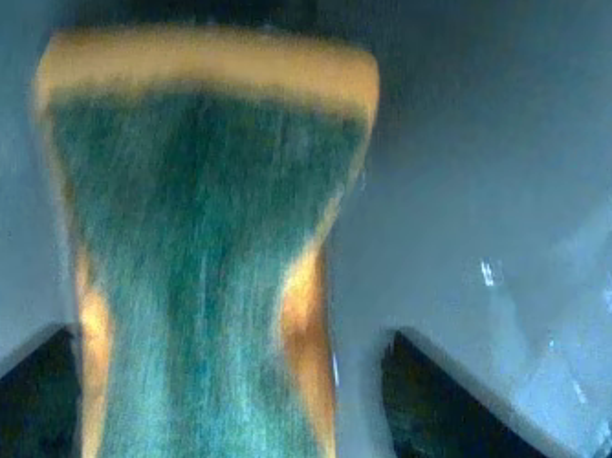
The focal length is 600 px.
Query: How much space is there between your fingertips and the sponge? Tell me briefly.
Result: From the fingertips, the distance to the sponge comes to 39 millimetres.
